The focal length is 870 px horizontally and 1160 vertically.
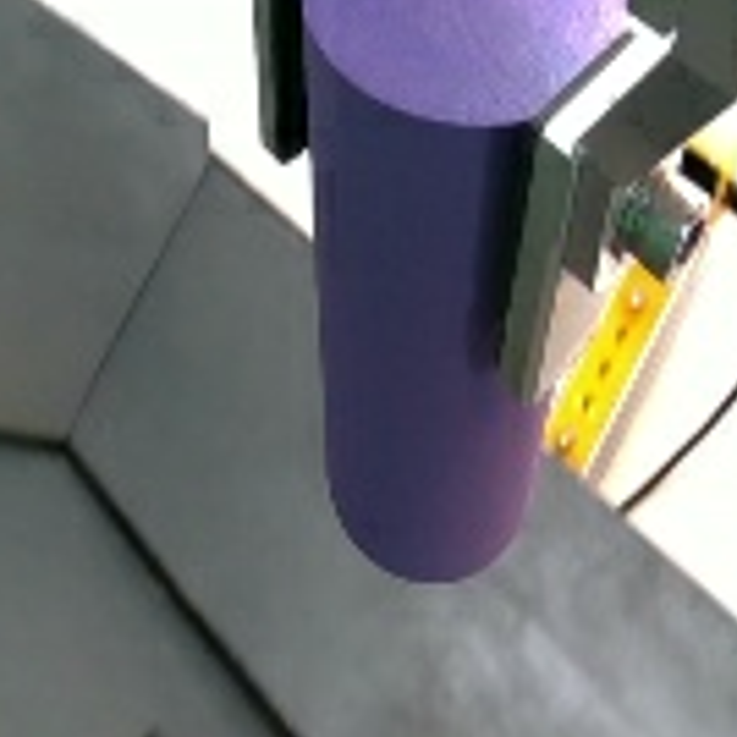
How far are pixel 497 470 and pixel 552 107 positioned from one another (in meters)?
0.062

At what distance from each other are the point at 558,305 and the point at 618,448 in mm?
480

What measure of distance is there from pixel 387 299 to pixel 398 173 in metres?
0.019

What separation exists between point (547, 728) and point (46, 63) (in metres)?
0.402

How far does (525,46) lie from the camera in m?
0.122

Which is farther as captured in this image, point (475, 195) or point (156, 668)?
point (156, 668)

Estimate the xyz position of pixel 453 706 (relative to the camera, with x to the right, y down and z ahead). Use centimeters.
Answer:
(4.1, 12.3, 41.5)

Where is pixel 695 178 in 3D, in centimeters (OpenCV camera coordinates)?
(19.5, -8.4, 51.4)

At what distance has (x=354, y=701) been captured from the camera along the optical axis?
0.413m

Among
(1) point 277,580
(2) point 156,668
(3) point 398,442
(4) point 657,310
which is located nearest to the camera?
(3) point 398,442

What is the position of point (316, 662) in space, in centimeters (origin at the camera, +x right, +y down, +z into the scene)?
(-2.6, 10.9, 42.4)

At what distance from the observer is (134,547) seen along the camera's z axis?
0.471 meters

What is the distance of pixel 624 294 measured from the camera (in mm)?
553

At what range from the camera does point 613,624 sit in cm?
44.4

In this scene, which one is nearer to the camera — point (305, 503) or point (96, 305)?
point (305, 503)

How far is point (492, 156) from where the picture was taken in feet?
0.385

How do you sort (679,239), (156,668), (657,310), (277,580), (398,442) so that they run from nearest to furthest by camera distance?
(679,239), (398,442), (156,668), (277,580), (657,310)

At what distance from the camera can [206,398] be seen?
518 millimetres

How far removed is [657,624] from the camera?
445 millimetres

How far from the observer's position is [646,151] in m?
0.108

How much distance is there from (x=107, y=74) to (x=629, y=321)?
0.359 meters

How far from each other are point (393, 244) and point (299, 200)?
54.6cm

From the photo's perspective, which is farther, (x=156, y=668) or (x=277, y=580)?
(x=277, y=580)
